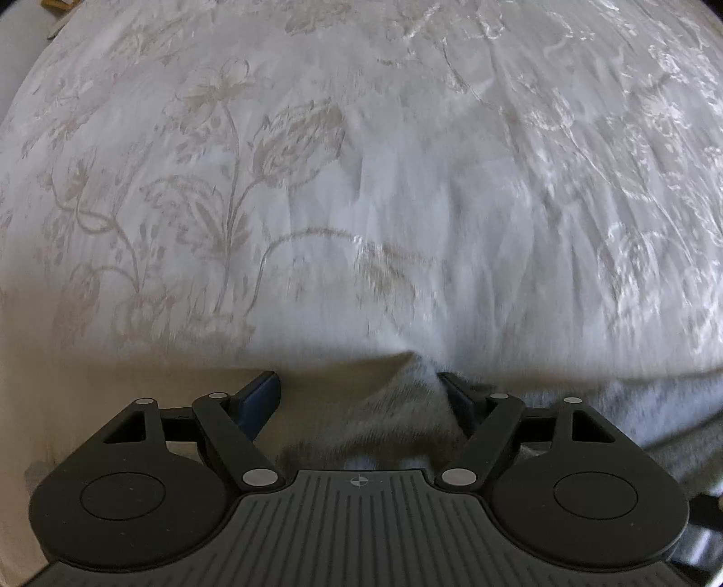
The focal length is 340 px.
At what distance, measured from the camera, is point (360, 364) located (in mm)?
138

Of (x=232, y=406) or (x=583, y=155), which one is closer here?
(x=232, y=406)

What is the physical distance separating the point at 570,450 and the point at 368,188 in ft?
0.438

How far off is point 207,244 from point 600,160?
21.8 cm

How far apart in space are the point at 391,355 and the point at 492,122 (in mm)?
133

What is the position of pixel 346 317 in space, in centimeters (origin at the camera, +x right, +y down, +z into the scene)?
(-0.5, 0.6, 14.3)

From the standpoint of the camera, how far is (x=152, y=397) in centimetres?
14.3

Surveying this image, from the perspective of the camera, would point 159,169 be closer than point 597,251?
No

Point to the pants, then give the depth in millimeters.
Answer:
(398, 420), 131 millimeters

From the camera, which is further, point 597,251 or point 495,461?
point 597,251

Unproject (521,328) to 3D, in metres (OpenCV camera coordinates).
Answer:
(0.068, 0.011, 0.130)

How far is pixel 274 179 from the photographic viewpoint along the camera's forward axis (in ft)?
0.515

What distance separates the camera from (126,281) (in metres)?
0.155

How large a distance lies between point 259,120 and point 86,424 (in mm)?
208

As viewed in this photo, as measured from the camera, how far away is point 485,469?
61mm

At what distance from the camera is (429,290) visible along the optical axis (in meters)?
0.141

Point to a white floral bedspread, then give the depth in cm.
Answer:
(361, 180), 15.3 cm

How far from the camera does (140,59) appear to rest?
0.662ft

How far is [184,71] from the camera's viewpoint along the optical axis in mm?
185
